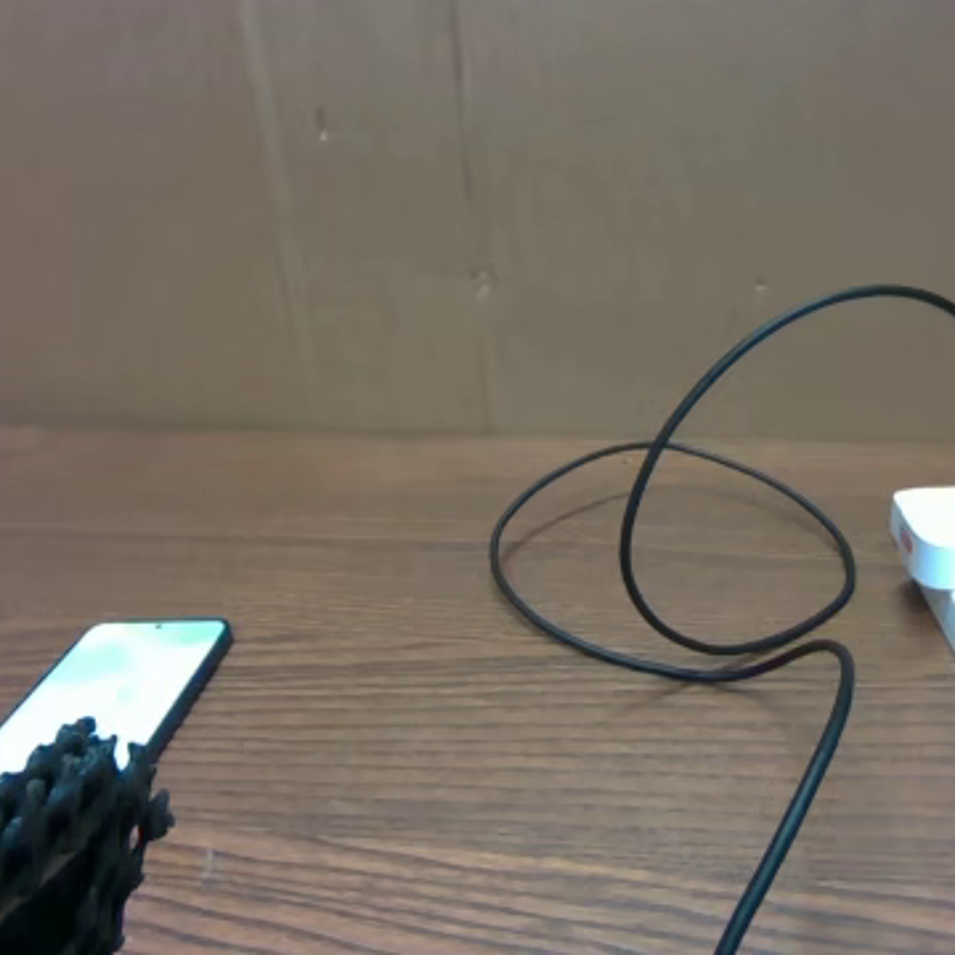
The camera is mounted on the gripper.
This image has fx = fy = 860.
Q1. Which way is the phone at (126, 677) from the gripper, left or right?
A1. Left, I think.

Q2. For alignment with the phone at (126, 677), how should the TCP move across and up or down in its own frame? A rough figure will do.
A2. The gripper should go 21 centimetres to the left and 18 centimetres down.

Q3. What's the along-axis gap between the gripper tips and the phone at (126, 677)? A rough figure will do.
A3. The phone at (126, 677): 24 centimetres.

